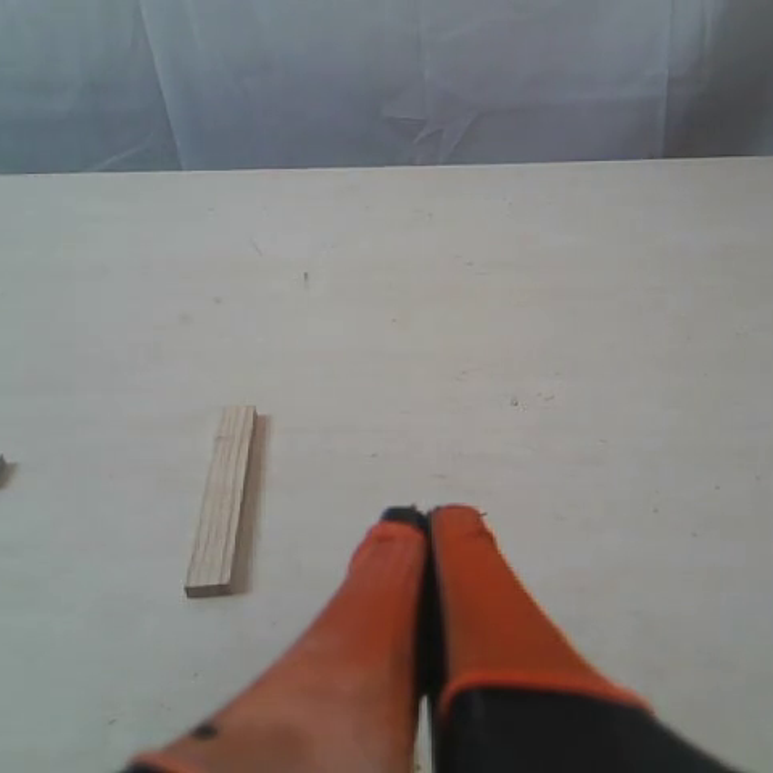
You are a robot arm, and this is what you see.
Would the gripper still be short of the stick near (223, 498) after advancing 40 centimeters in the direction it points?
No.
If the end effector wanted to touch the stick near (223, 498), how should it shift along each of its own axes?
Left: 9.1 centimeters, then down: 11.2 centimeters, then forward: 21.0 centimeters.
